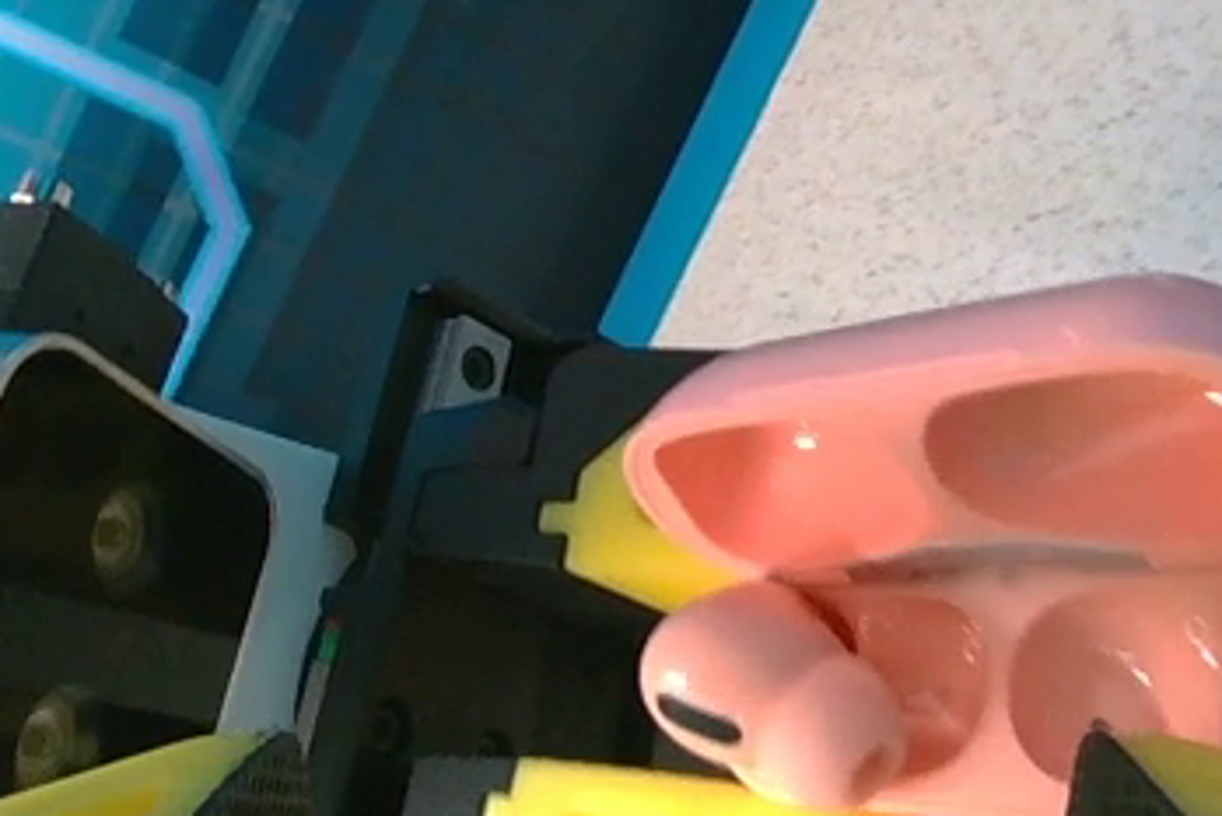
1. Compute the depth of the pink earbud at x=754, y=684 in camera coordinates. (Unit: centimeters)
The camera is 11.0cm from the pink earbud at x=754, y=684.
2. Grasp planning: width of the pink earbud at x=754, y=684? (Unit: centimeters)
Approximately 1.4cm.
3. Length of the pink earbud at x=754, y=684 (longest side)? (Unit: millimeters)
21mm end to end.
